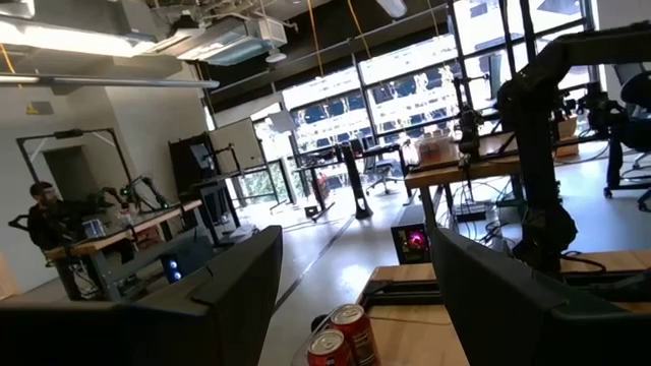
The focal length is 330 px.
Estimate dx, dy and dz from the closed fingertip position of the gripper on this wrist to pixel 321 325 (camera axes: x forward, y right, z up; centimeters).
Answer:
(43.6, -2.1, -21.3)

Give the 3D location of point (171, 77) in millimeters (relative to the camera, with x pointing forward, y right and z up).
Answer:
(4850, -2332, 1605)

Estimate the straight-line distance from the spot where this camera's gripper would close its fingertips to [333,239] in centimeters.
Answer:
366.2

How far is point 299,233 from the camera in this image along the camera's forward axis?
4.329 meters

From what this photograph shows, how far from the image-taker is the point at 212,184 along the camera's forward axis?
4.401 m

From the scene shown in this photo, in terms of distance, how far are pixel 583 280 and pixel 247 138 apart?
440.5cm

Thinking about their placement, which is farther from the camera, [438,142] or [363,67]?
[363,67]

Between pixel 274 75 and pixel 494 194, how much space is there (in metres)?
3.608

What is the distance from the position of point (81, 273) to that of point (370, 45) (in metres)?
4.266

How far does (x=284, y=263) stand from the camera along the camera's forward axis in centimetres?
343.8

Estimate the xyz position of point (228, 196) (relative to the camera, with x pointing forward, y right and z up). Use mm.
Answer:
(4695, -1431, -152)

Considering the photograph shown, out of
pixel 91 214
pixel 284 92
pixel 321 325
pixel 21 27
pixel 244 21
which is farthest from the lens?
pixel 284 92

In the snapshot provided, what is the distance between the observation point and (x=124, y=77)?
427.9 cm

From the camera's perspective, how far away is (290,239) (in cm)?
416.3

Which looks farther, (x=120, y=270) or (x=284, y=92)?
(x=284, y=92)

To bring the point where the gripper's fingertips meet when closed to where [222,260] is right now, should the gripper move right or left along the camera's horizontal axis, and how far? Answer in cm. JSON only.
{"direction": "left", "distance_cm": 3.5}

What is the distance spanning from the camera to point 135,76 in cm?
440.8

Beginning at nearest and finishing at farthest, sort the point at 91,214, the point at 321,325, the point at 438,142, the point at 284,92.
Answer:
the point at 321,325, the point at 438,142, the point at 91,214, the point at 284,92

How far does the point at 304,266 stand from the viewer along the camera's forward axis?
10.494 ft

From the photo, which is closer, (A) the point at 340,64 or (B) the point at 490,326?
(B) the point at 490,326

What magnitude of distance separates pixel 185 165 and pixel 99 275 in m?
2.124

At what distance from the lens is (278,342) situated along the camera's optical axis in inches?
83.77

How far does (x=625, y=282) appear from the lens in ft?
1.876

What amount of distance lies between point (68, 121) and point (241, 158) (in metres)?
2.250

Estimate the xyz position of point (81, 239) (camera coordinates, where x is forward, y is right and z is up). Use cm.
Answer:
(294.8, -223.4, -48.3)

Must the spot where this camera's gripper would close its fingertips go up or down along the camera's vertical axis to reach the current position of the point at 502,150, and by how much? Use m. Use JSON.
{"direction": "up", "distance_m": 0.219}

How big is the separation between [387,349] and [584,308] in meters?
0.622
